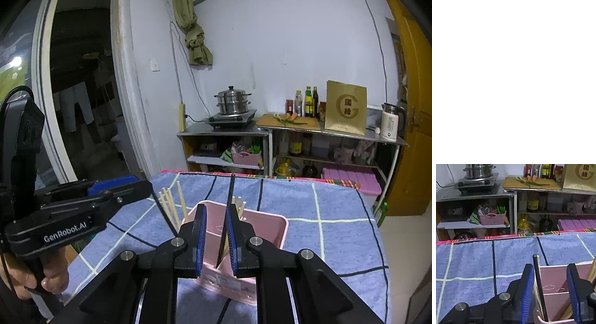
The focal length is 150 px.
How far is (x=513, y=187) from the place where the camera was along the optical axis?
3.371ft

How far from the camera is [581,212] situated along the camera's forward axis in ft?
4.662

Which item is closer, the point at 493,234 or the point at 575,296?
the point at 575,296

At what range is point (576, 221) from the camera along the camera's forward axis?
4.656ft

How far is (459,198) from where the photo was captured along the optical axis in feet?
3.396

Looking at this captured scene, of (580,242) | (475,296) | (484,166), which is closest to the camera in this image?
(475,296)

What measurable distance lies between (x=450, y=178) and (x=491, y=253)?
1.303m

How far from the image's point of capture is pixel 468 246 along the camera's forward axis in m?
0.510

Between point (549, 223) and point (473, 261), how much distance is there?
124.3cm

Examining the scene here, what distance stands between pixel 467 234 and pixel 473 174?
22.43 inches

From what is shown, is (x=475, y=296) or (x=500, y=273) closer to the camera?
(x=475, y=296)

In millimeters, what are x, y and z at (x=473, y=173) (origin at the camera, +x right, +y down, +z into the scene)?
(-376, -551, 1076)

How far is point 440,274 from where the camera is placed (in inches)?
16.52

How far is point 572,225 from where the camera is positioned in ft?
4.430

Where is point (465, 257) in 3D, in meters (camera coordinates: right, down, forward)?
(-0.169, 0.045, 0.476)

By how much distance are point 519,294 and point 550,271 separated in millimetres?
179

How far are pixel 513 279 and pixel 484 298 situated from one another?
0.322 feet

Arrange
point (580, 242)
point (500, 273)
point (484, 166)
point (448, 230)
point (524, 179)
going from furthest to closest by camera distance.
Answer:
point (448, 230), point (524, 179), point (484, 166), point (580, 242), point (500, 273)

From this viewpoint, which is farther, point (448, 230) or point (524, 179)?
point (448, 230)

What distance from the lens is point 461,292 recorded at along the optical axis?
1.214 ft

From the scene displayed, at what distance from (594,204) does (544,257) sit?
126.9 centimetres

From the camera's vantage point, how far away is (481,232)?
1457 millimetres

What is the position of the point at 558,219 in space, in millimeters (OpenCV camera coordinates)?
(447, -263, 1505)
